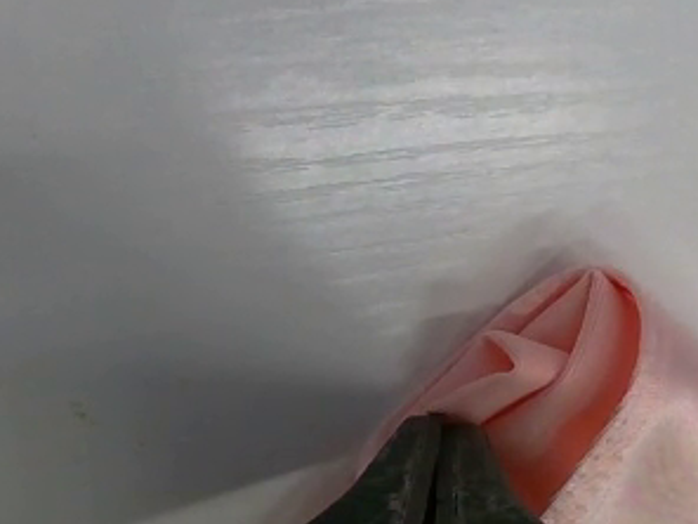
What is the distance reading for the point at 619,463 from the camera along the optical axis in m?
0.134

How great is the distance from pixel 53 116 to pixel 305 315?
0.043 metres

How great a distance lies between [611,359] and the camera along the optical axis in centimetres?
13.3

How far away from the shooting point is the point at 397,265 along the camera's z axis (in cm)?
13.5

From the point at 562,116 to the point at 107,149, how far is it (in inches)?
2.46

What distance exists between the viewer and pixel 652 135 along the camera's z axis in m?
0.141

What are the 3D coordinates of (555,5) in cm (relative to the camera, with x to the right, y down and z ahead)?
(2.8, -3.4, 12.5)

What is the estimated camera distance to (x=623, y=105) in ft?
0.446

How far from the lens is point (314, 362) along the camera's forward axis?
137 millimetres

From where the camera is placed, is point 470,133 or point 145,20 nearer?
point 145,20

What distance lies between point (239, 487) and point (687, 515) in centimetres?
7.4

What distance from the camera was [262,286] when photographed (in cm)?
12.8

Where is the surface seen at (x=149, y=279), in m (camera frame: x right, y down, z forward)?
(-0.025, 0.002, 0.122)

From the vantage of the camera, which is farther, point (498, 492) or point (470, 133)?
point (470, 133)

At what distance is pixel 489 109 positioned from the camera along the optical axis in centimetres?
12.8

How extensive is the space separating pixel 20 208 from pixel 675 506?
0.108 metres

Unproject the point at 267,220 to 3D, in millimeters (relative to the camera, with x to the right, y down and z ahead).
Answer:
(-10, -5, 124)

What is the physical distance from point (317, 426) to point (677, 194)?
7.0 centimetres

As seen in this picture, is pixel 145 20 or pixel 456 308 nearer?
pixel 145 20

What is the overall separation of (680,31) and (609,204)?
28 mm

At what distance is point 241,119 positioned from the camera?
116 millimetres
